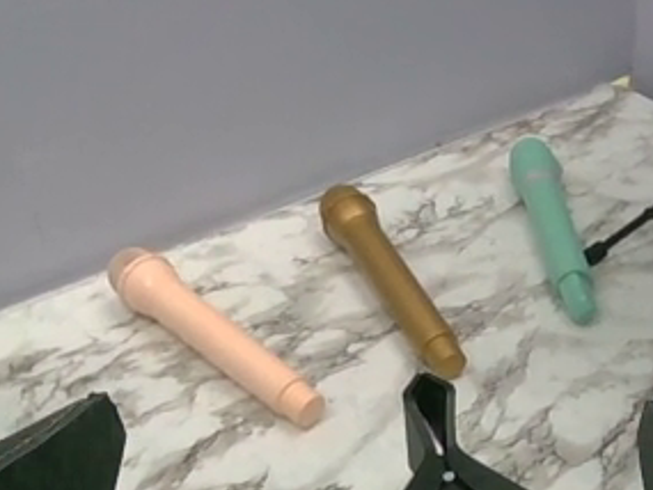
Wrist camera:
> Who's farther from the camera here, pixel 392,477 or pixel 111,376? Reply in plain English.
Pixel 111,376 is more distant.
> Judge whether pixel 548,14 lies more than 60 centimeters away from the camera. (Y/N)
Y
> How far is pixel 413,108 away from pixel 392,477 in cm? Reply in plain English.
Just about 44.1 centimeters.
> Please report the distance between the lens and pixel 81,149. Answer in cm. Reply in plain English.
Its depth is about 75.6 centimeters.
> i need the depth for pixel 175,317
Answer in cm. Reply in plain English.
68.9 centimeters or so.
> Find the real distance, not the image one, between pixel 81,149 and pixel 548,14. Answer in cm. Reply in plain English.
About 49.5 centimeters.
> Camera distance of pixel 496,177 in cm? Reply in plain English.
87.0 centimeters from the camera.
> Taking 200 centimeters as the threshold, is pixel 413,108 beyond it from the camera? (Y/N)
N
